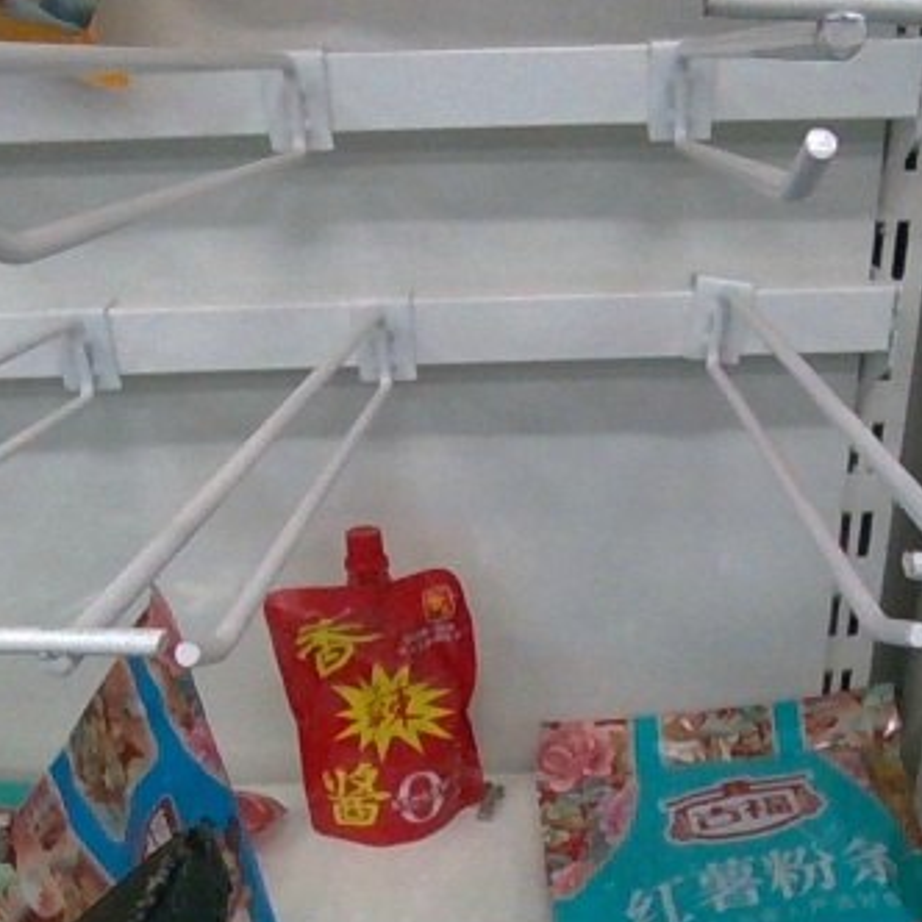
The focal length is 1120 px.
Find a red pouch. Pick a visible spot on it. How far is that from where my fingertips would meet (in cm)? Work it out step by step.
Where the fingertips would meet: pixel (671, 879), depth ≈ 10.0 cm
Red pouch: pixel (373, 651), depth ≈ 54.6 cm
Forward = object depth − fingertip depth = 54.6 − 10.0 = 44.6 cm
Right of the fingertips ≈ -10.6 cm
Down from the fingertips ≈ -1.1 cm
Distance = √(forward² + right² + down²) = √(44.6² + (-10.6)² + (-1.1)²) = 45.9 cm
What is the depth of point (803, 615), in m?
0.609
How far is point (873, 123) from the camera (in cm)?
47.8
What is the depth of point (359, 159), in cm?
46.6
